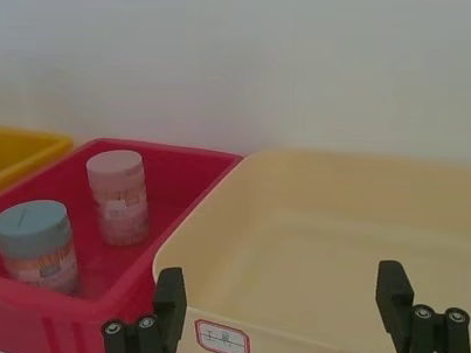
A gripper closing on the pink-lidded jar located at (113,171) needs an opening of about 4 centimetres.
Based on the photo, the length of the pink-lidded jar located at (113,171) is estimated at 9 centimetres.
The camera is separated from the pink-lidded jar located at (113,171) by 40 centimetres.
